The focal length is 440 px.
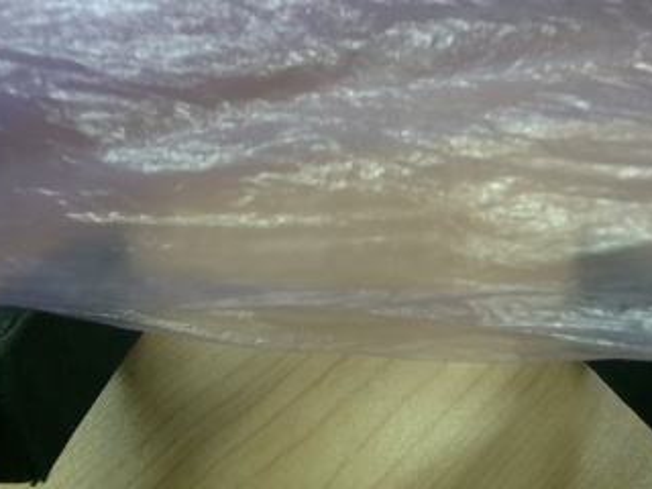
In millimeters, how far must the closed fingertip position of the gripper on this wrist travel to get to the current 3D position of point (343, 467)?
45

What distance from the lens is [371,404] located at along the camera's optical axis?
0.093 meters

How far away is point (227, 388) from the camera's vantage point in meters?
0.093

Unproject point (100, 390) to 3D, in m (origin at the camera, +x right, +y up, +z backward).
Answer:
(-0.043, -0.028, -0.082)

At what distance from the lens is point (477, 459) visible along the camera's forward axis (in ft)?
0.293

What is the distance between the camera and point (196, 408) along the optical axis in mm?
91

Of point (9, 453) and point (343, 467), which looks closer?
point (9, 453)

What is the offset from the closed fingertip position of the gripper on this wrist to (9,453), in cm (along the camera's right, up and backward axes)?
(-4.9, -2.1, 5.5)

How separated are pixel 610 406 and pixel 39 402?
0.099 meters

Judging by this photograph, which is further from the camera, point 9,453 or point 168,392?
point 168,392

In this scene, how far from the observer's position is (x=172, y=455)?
0.088 m

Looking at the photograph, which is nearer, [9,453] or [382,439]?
[9,453]

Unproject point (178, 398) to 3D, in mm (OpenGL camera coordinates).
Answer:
(-31, -33, -92)

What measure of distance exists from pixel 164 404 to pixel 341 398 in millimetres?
37

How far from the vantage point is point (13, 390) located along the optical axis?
0.191 ft

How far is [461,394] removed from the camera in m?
0.095

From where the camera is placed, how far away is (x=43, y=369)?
0.209ft

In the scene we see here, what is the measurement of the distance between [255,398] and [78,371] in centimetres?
3.6

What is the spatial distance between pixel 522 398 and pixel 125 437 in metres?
0.083

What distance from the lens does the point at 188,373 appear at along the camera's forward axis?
0.094m

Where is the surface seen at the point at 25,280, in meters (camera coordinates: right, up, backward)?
(-0.050, -0.006, -0.071)
